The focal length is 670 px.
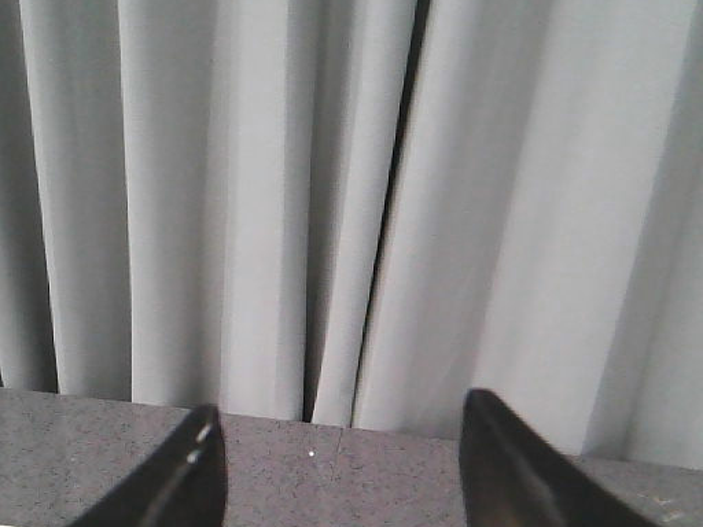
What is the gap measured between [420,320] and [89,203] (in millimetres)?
353

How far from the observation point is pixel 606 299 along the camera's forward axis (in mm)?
633

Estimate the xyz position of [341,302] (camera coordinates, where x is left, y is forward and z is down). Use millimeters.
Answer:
(10, 656, 38)

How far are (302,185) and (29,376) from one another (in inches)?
15.47

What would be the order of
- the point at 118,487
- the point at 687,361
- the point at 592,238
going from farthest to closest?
the point at 687,361 > the point at 592,238 > the point at 118,487

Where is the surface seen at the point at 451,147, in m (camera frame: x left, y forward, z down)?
(-0.087, 0.596, -0.102)

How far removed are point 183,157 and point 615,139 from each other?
39.1 centimetres

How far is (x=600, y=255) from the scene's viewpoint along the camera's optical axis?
0.623 meters

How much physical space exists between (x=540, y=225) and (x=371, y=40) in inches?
9.18

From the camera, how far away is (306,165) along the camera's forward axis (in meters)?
0.619

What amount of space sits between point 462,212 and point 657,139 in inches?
6.75

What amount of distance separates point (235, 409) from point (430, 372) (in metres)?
0.214

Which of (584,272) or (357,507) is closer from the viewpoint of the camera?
(357,507)

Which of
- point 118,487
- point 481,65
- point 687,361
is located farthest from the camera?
point 687,361

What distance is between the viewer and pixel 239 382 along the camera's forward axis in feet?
2.348

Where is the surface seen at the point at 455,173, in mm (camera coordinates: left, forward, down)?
(-93, 610, -81)

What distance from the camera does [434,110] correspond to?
1.895 ft

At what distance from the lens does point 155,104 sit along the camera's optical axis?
2.010ft

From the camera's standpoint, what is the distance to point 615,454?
2.352 feet

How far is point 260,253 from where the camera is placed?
64.7 centimetres

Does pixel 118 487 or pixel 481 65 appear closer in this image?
pixel 118 487

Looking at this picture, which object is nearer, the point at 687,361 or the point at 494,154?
the point at 494,154

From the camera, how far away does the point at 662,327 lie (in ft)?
2.207
